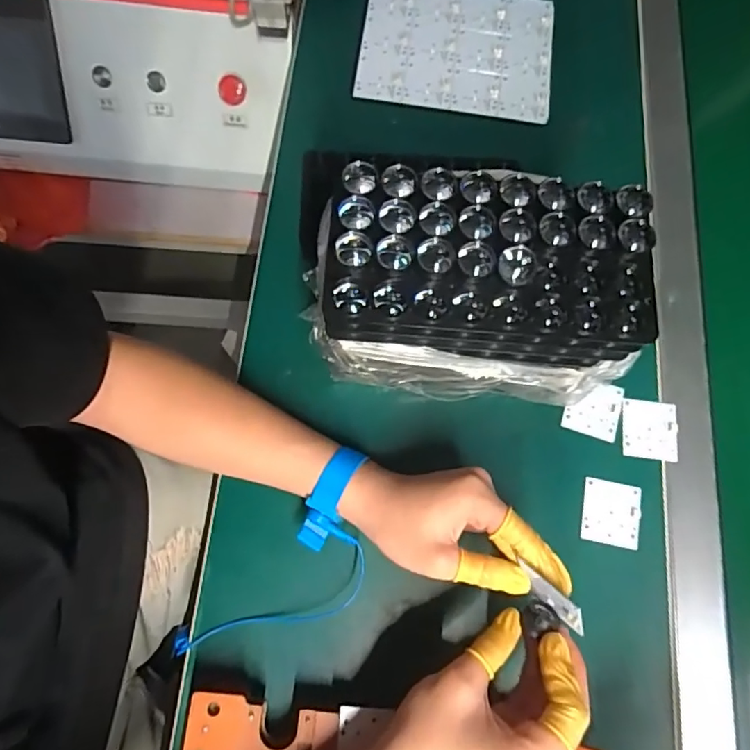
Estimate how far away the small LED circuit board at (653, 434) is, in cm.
44.0
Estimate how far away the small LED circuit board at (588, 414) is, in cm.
44.2
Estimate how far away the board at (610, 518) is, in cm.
42.0
